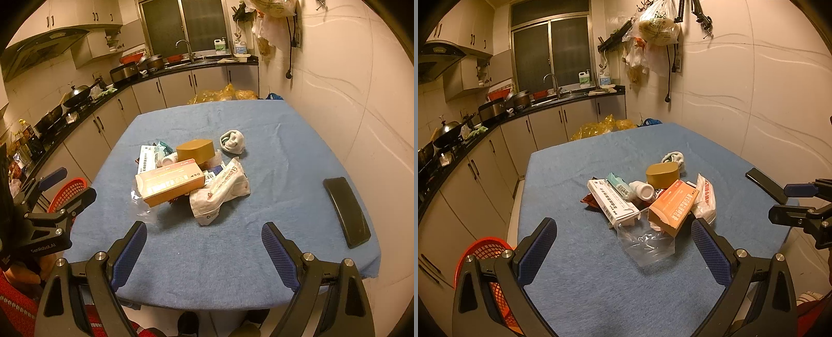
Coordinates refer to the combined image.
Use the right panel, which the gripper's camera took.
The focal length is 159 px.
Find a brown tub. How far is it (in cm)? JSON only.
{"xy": [662, 175], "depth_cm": 28.6}
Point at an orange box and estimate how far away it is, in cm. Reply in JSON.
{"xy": [673, 207], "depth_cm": 20.9}
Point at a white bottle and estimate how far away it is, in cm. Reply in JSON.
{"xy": [642, 190], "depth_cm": 27.9}
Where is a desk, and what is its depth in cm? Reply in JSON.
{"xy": [578, 290], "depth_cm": 17.7}
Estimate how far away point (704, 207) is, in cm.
24.0
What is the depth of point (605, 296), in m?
0.170
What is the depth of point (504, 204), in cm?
111.9
